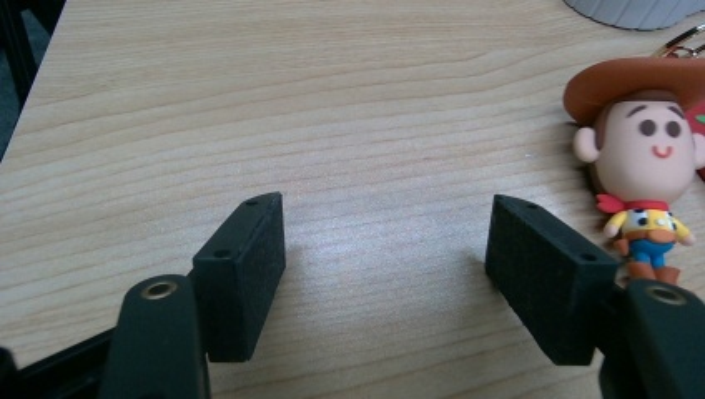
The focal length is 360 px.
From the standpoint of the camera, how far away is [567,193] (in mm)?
174

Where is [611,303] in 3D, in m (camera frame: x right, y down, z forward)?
(0.054, 0.022, 0.075)

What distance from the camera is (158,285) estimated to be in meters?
0.067

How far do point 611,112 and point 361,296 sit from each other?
0.143 meters

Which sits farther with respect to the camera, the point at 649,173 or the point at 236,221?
the point at 649,173

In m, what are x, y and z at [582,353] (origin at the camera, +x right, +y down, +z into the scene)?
(0.051, 0.034, 0.080)

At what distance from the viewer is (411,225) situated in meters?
0.159

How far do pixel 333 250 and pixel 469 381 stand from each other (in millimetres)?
70

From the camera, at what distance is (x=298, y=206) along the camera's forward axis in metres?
0.159

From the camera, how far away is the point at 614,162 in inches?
6.23

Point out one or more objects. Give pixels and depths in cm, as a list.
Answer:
- cowboy keychain (639, 157): 15.2 cm

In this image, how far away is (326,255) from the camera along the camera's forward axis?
0.149 m

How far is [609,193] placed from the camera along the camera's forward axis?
16.3 cm

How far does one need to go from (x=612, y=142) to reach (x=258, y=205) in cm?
15.8

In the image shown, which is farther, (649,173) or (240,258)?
(649,173)

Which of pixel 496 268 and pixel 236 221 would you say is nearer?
pixel 236 221

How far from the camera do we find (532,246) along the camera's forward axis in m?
0.090

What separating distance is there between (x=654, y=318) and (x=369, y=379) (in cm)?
9.0
